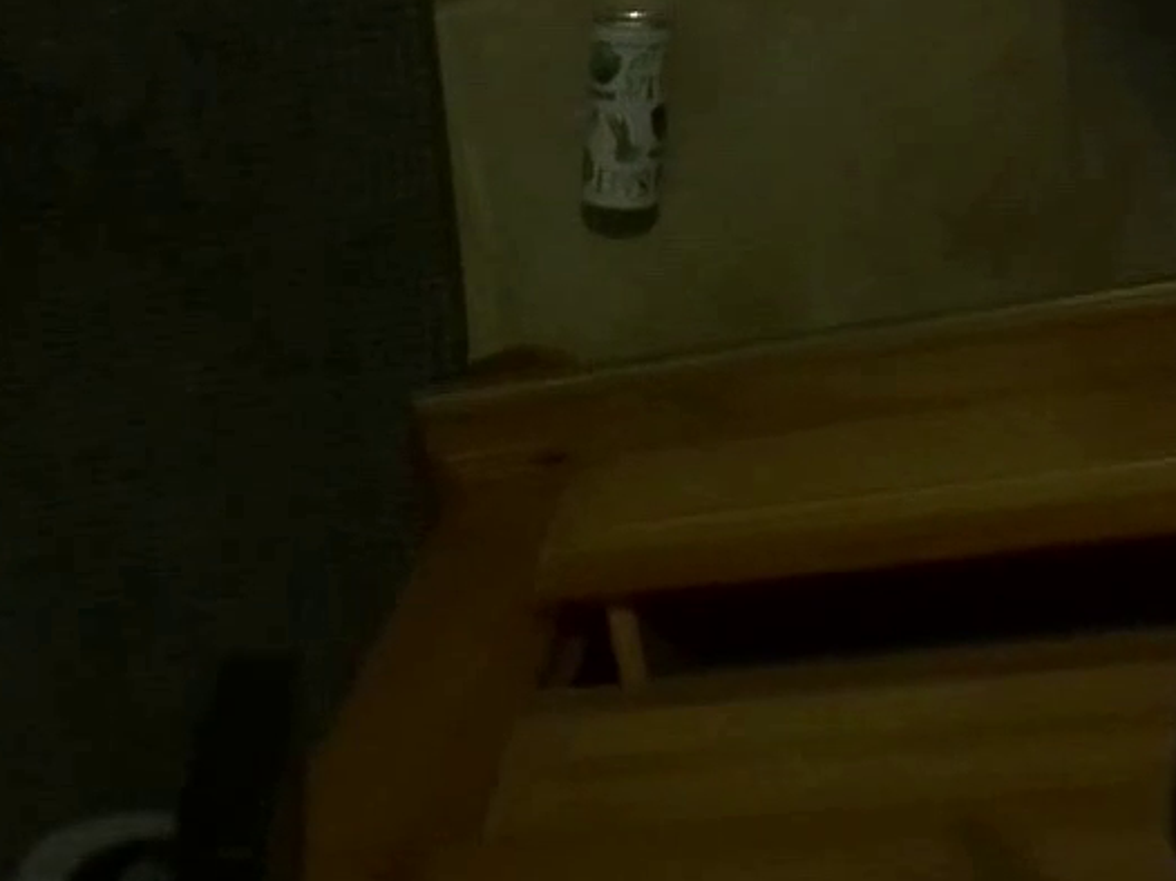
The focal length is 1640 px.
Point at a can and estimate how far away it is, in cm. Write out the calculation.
Position in the image: (627, 124)
Edge pixels: (618, 234), (632, 9)
Apparent size = √((632 − 618)² + (234 − 9)²) = 225 px
Real size ≈ 10.9 cm
Distance from the camera = focal length × real size / apparent size = 1640 × 10.9 / 225 = 79.4 cm
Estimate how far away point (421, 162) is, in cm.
82.6
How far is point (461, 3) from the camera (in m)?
0.792
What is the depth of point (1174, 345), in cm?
63.6
